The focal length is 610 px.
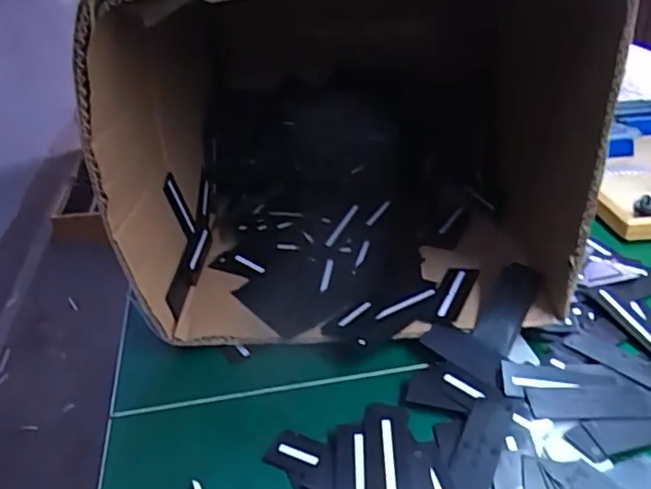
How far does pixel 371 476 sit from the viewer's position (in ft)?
1.264

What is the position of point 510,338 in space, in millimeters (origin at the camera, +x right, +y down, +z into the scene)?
(152, 77, 487)

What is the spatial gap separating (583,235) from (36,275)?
1.968 meters

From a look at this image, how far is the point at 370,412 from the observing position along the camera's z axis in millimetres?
431

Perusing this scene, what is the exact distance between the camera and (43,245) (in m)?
2.166

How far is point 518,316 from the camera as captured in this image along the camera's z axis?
50.2cm

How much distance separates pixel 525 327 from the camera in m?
0.501

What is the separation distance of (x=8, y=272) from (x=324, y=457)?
6.560 feet

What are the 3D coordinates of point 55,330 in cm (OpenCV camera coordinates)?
(-80.6, 26.4, 184.7)

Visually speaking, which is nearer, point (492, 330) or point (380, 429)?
point (380, 429)

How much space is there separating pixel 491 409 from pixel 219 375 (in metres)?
0.217

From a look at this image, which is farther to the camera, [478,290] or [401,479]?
[478,290]

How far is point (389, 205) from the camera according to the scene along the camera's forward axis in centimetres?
65.5

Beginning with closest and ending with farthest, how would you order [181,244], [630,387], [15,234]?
[630,387] < [181,244] < [15,234]

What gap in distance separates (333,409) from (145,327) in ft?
0.559

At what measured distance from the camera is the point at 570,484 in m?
0.363

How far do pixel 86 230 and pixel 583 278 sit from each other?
74.41 inches

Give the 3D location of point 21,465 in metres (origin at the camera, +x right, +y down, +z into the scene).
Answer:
(-0.688, 0.505, 1.375)

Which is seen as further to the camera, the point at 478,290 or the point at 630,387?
the point at 478,290

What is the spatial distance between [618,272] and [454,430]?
11.33 inches

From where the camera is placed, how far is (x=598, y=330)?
0.525 metres

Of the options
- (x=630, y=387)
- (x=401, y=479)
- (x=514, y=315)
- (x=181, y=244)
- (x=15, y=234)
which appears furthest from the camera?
(x=15, y=234)

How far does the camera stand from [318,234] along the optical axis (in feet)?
2.016
